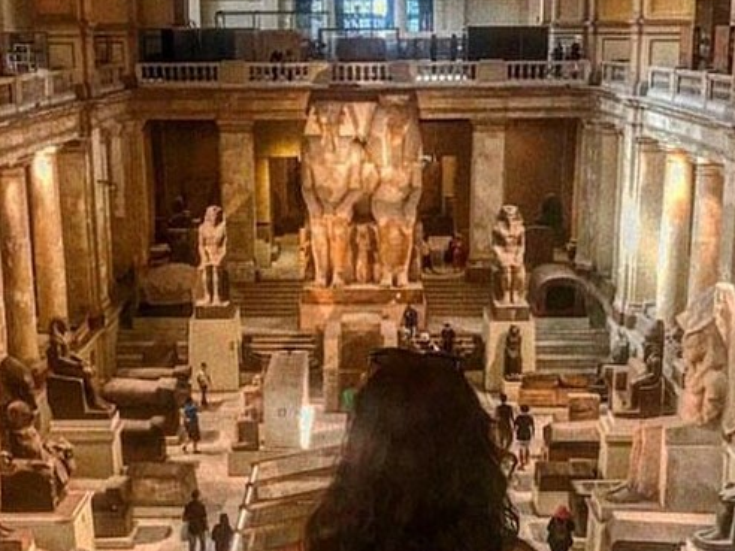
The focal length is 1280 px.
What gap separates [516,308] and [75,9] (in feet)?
32.6

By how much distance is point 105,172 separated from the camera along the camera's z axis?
1037 inches

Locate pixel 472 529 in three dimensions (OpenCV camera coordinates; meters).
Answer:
(0.23, 0.54, 2.73)

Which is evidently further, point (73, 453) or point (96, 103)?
point (96, 103)

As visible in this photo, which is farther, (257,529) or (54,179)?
(54,179)

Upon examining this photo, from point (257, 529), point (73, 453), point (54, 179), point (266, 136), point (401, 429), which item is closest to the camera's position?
point (401, 429)

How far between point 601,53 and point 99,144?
11.0 meters

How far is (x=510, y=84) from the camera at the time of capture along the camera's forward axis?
29.2m

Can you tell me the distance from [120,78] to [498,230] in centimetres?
974

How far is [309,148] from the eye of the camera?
898 inches

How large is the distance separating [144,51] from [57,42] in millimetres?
6351

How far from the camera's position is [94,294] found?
25.2 metres

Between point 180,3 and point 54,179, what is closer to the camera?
point 54,179

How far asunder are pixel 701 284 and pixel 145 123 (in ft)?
48.9

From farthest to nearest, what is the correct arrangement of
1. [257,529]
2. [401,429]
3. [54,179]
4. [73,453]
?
1. [54,179]
2. [73,453]
3. [257,529]
4. [401,429]

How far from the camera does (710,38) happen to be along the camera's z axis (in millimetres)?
29388

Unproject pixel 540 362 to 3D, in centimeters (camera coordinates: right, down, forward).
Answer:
(345, 173, 2556)

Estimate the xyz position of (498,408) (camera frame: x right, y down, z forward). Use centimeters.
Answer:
(211, 215, 2062)

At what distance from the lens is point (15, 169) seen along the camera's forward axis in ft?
66.7

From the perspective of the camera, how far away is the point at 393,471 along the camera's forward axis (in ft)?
8.86

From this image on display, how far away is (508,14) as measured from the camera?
39605 millimetres

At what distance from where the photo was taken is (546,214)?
33376 mm

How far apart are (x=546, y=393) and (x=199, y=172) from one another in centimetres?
1486
